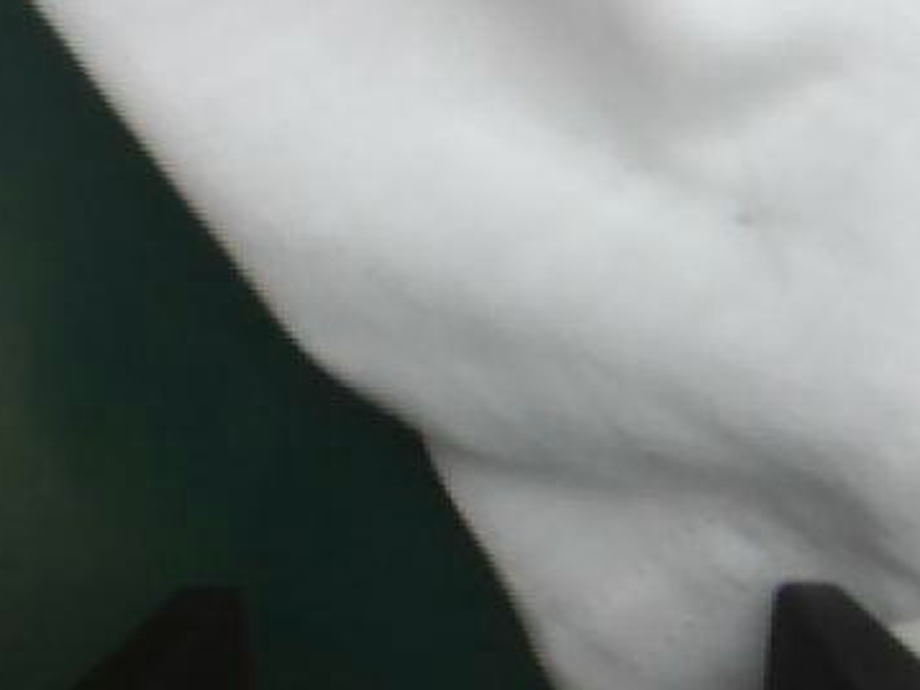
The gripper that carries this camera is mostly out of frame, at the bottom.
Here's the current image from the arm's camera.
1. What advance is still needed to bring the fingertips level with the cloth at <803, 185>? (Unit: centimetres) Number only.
2.0
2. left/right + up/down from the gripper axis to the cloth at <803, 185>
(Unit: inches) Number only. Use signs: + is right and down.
[1.1, -1.7]
